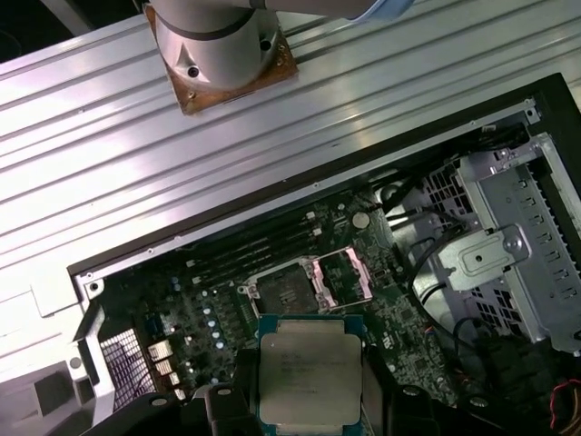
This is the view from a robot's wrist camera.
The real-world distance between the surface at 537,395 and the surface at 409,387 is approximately 32.2 centimeters.
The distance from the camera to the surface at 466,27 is 48.0 centimeters.
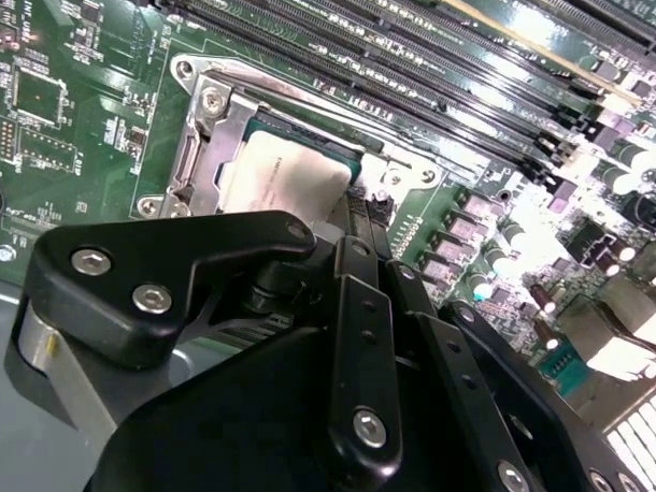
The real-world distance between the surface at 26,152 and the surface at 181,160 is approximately 6.1 centimeters.
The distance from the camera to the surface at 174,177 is 15.6 centimeters.
